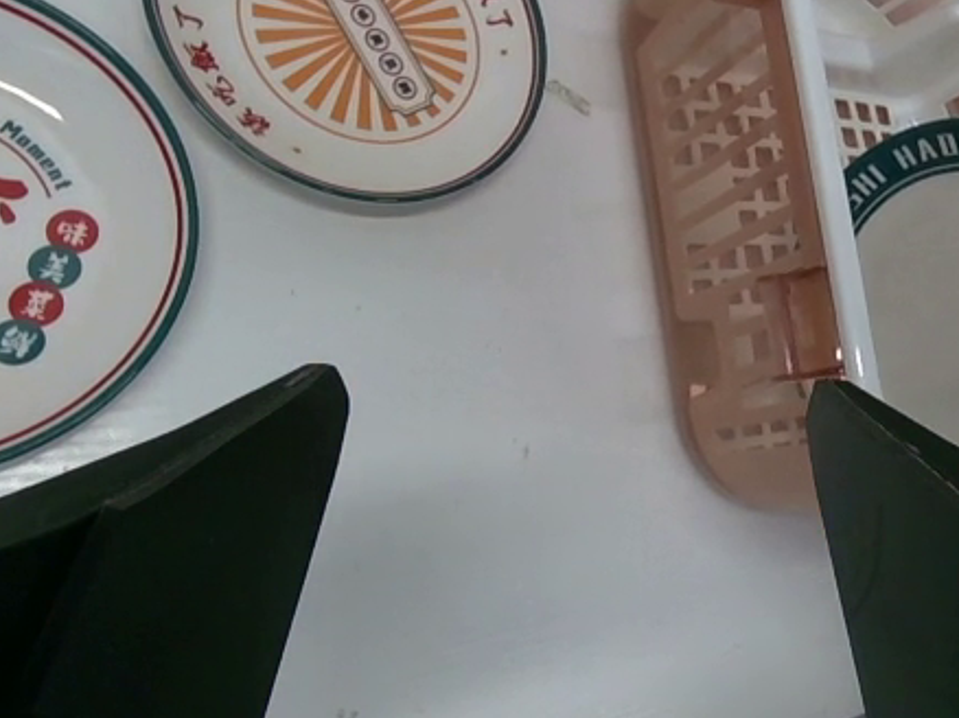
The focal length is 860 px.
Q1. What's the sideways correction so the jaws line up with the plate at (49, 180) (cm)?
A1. Approximately 22.2 centimetres to the left.

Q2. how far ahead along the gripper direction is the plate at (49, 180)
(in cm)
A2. Roughly 17.1 centimetres.

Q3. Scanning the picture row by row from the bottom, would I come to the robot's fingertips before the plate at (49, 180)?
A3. Yes.

